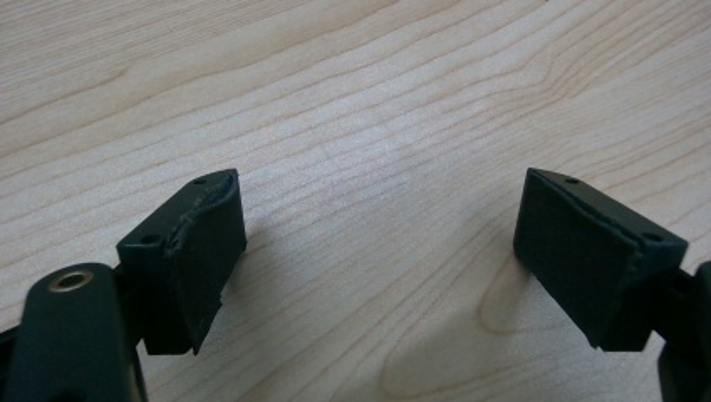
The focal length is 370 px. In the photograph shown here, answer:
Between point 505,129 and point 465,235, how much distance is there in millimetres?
40

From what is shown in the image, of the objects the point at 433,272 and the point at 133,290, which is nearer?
the point at 133,290

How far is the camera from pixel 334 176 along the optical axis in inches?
4.37

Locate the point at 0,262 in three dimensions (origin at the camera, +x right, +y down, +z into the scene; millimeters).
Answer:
(-97, 17, 99)

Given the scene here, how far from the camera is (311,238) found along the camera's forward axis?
0.103 meters

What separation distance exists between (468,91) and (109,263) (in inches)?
4.83

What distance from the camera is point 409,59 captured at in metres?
0.131

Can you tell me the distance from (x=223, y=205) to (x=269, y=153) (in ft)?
0.132

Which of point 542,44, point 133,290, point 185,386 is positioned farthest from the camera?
point 542,44

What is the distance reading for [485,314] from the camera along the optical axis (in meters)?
0.095

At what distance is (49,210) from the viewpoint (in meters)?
0.106

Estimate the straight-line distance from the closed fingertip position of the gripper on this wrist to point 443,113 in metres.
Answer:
0.038

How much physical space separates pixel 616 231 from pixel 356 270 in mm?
60

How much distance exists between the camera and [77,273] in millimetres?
61

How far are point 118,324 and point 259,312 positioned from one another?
0.150 feet

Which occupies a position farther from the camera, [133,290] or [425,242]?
[425,242]

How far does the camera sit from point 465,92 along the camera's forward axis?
0.125 m

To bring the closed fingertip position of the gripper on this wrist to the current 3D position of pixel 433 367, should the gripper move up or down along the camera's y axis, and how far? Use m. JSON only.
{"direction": "down", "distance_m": 0.039}

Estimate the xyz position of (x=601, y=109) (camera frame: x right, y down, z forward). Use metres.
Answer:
(0.083, -0.031, 0.122)

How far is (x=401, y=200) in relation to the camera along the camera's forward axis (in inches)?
4.25

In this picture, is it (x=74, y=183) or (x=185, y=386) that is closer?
(x=185, y=386)

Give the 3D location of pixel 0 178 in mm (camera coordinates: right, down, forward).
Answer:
(-108, -7, 110)

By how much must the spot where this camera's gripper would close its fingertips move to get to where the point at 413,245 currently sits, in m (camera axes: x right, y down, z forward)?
(0.006, 0.010, -0.009)

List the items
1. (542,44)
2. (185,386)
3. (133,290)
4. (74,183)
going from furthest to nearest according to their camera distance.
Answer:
(542,44) > (74,183) > (185,386) > (133,290)

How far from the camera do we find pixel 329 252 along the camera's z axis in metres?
0.101

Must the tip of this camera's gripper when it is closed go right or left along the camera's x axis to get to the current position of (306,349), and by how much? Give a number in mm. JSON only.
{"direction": "left", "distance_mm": 22}

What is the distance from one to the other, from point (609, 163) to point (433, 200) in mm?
58
